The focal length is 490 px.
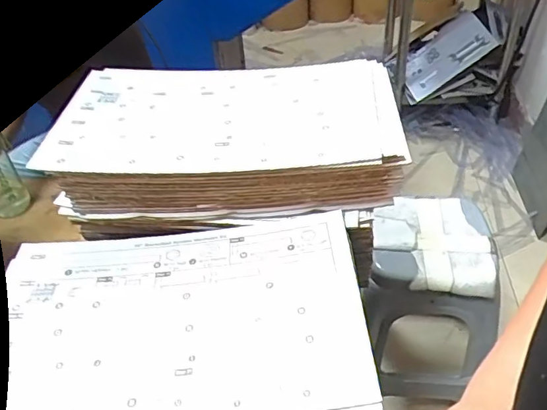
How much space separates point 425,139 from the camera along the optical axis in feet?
7.771

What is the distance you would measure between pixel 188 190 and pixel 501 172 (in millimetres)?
1865

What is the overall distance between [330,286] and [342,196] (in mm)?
132

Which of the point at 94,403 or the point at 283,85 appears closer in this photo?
the point at 94,403

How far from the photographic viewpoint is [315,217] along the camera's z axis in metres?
0.602

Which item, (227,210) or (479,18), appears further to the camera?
(479,18)

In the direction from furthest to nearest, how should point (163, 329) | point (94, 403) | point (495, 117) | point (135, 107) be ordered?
point (495, 117)
point (135, 107)
point (163, 329)
point (94, 403)

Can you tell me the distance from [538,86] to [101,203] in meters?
2.174

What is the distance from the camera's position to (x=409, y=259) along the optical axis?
111.5 cm

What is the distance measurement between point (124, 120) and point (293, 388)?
1.307 ft

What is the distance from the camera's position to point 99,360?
1.607ft

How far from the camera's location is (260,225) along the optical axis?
0.610 metres

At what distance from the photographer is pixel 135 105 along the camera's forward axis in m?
0.667

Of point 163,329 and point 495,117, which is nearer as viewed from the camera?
point 163,329

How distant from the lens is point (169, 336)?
0.509 metres

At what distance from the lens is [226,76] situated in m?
0.718

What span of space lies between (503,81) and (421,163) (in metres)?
0.517

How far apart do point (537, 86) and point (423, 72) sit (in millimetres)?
500

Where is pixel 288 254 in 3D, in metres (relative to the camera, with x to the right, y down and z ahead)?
(0.017, 0.058, 0.571)

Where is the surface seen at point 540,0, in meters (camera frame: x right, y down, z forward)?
(1.034, -0.792, 1.912)

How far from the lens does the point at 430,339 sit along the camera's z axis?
1470 millimetres

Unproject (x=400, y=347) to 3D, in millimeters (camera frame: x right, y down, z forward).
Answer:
(375, 420, 1450)

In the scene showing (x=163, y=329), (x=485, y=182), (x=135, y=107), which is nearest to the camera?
(x=163, y=329)
